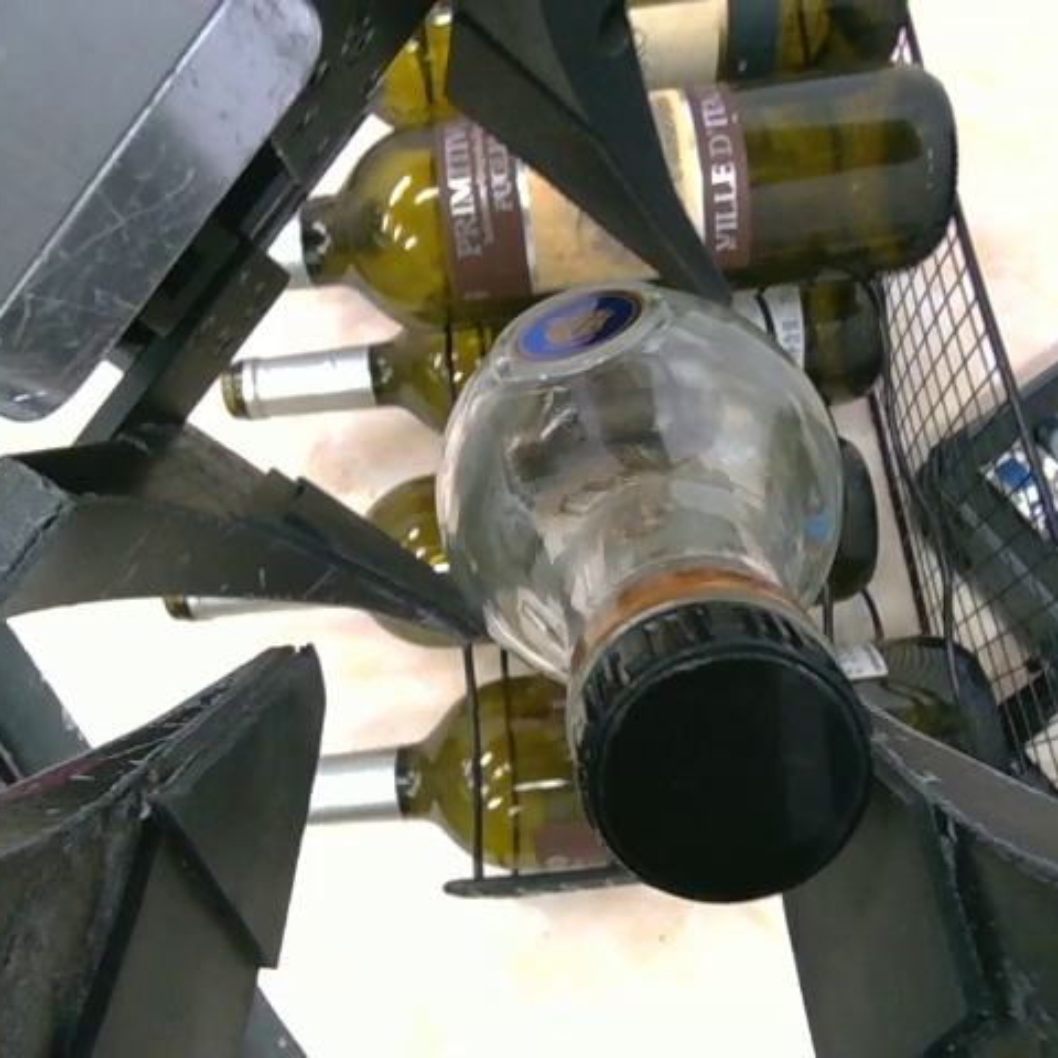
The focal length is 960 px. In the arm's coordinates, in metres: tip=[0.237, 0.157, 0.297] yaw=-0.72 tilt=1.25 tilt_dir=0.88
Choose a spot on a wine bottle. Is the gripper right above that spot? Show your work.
Wine bottle: at (706, 42)
Going straight down, the gripper lands at: (582, 809)
Error right in the picture ≈ 0.051 m
Error up in the picture ≈ 0.263 m
Picture right, in the arm's axes = (cos(yaw), sin(yaw)) = (cos(-0.72), sin(-0.72)) = (0.752, -0.659)
Picture up, in the arm's axes = (-sin(yaw), cos(yaw)) = (0.659, 0.752)
Move = error right * picture right + error up * picture up = 0.051 * (0.752, -0.659) + 0.263 * (0.659, 0.752) = (0.212, 0.164) m
Goal = tip + move = (0.237, 0.157) + (0.212, 0.164) = (0.449, 0.321) m
Length of the move = sqrt(0.212^2 + 0.164^2) = 0.268 m
Lined up (within 0.02 m)? 0.268 >= 0.02, so no
